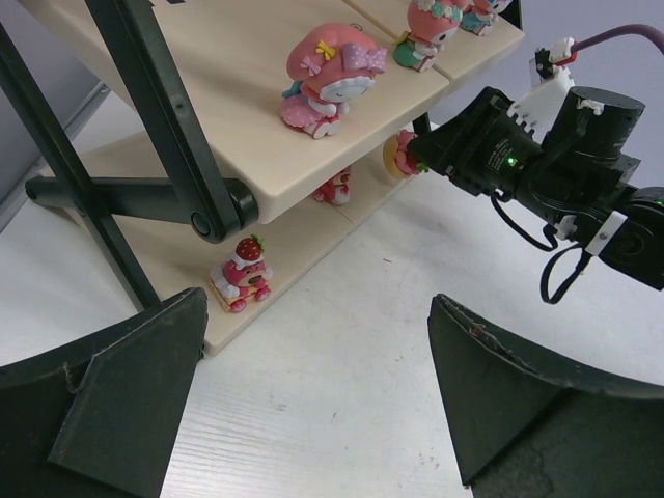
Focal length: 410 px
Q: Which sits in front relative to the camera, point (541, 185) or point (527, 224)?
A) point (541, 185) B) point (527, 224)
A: A
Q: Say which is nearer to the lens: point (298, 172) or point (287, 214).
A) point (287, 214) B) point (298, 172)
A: B
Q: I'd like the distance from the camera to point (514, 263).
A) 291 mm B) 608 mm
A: B
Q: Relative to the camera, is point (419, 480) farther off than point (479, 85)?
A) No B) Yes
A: A
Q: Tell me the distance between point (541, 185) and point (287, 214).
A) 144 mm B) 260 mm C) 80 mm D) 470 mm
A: B
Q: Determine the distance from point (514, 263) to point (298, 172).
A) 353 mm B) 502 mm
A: B
